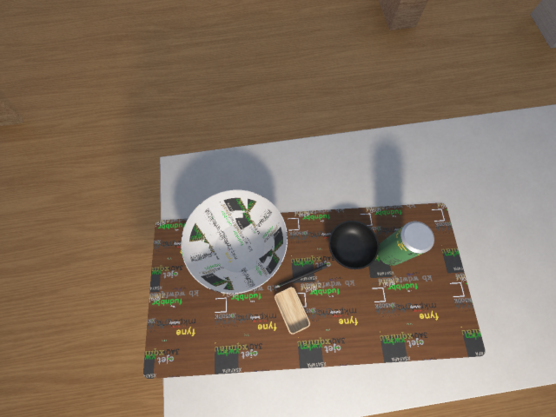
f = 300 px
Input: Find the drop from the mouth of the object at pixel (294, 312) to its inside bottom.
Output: 0.014m
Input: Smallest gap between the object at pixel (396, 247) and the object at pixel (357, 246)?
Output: 0.005m
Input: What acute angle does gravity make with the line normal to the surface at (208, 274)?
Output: 57 deg
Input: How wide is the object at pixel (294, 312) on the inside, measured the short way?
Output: 0.038m
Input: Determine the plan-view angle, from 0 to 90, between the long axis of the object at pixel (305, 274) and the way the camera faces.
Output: 69 deg
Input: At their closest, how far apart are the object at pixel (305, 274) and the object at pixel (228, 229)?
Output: 0.042m
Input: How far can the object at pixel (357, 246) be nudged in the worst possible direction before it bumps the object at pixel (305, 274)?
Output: 0.022m
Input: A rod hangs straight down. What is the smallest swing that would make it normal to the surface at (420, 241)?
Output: 0 deg
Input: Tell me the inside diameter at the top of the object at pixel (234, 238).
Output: 0.189m
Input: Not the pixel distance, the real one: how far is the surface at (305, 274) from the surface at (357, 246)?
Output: 0.122m
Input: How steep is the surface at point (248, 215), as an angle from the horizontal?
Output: 51 deg
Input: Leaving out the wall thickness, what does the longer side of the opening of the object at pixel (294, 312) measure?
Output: 0.073m
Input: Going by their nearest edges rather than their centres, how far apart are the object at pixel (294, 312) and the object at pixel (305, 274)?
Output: 0.008m
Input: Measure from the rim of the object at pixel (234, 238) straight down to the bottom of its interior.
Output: 0.074m
